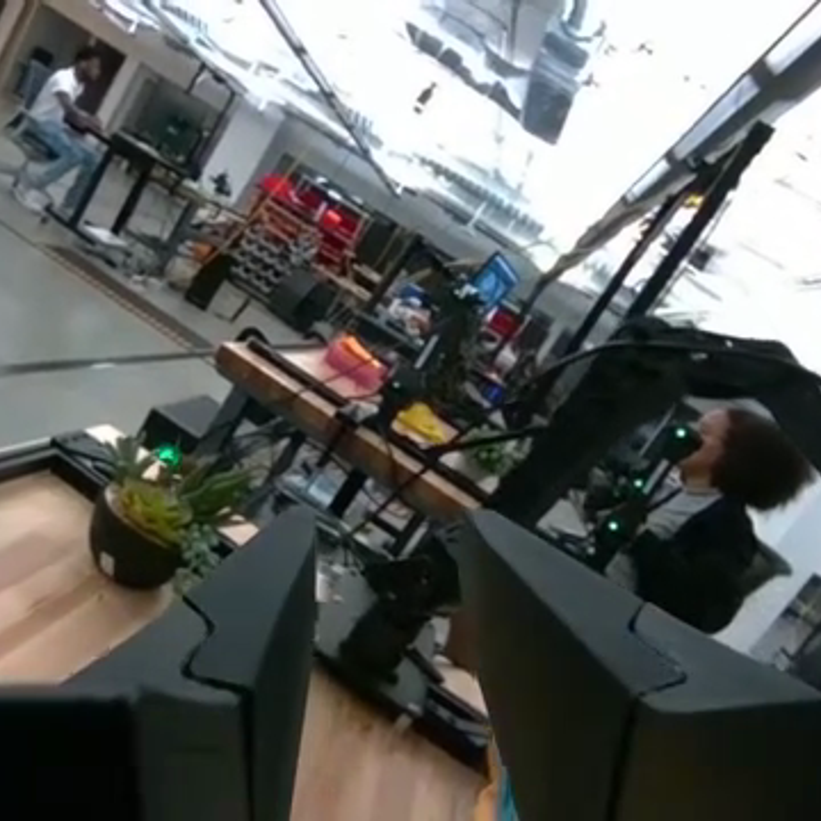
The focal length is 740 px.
Is the small potted plant at <163, 505> more than 4.5 centimetres wide, edge to edge?
Answer: yes
The small potted plant at <163, 505> — depth? [cm]
Answer: 61.3 centimetres
